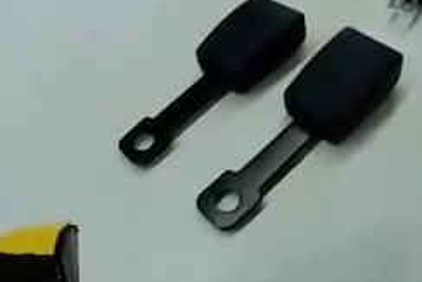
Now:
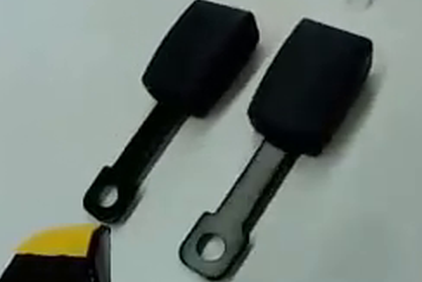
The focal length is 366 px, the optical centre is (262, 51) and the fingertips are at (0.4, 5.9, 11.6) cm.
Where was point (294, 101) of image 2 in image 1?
[325, 94]
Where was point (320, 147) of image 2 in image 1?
[342, 137]
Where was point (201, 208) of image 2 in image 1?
[225, 167]
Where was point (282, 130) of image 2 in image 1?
[311, 116]
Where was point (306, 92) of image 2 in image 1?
[339, 85]
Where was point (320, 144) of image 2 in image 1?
[343, 134]
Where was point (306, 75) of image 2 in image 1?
[341, 74]
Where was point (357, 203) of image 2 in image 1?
[366, 190]
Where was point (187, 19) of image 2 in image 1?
[245, 9]
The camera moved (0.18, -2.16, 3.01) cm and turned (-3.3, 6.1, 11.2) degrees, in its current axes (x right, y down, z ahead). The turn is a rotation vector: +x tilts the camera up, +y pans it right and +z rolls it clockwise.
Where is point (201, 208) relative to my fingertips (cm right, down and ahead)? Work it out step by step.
Same point in image 1: (225, 167)
Lens distortion: too large to triangulate
Depth ≈ 18.6 cm
Right of the camera ≈ -3.3 cm
Down from the camera ≈ 8.6 cm
Offset = (right, down, depth) - fingertips = (-3.3, 8.6, 18.6) - (0.4, 5.9, 11.6) = (-3.7, 2.7, 7.0) cm
Between the fingers? no
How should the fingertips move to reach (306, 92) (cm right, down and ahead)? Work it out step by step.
Same point in image 1: (339, 85)
Lens distortion: small
Without the rotation = (339, 85) rotated by (3.3, -6.1, -11.2) degrees = (302, 52)
Disparity in y = 52 - 92 = -40 px
Pixels from centre = 52 - 51 = 1 px
Depth = (focal length * move down - pixels from centre * move ahead) / disparity = (366 * (-2.16) - 1 * 3.01) / (-40) = (-790.56 - 3.01) / (-40) = -793.57 / (-40) = 19.8 cm
Right of the camera = (x - centre x) * depth / focal length = (306 - 262) * 19.8 / 366 = 2.4 cm
Down from the camera = (y - centre y) * depth / focal length = (92 - 51) * 19.8 / 366 = 2.2 cm
Offset = (right, down, depth) - fingertips = (2.4, 2.2, 19.8) - (0.4, 5.9, 11.6) = (2.0, -3.7, 8.2) cm
Between the fingers? no
